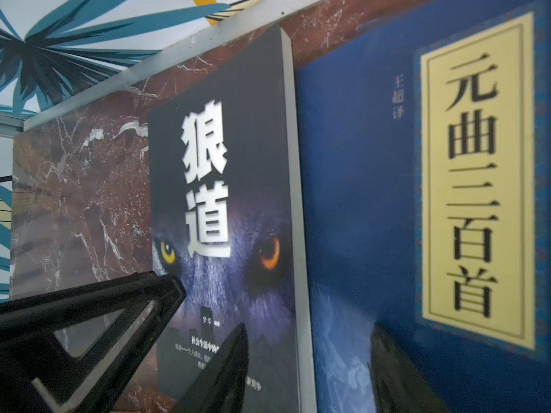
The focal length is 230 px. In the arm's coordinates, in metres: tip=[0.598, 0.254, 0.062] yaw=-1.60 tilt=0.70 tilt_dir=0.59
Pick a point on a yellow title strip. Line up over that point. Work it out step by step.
Yellow title strip: at (447, 179)
Where the gripper would land: (320, 323)
Error right in the picture ≈ 0.051 m
Error up in the picture ≈ 0.057 m
Picture right, in the arm's axes = (cos(yaw), sin(yaw)) = (cos(-1.60), sin(-1.60)) = (-0.029, -1.000)
Picture up, in the arm's axes = (-sin(yaw), cos(yaw)) = (1.000, -0.029)
Move = error right · picture right + error up · picture up = 0.051 · (-0.029, -1.000) + 0.057 · (1.000, -0.029) = (0.056, -0.053) m
Target = tip + move = (0.598, 0.254) + (0.056, -0.053) = (0.654, 0.201) m
Distance to move = √(0.056² + (-0.053)²) = 0.077 m
Lined up already (within 0.02 m)? 0.077 ≥ 0.02, so no
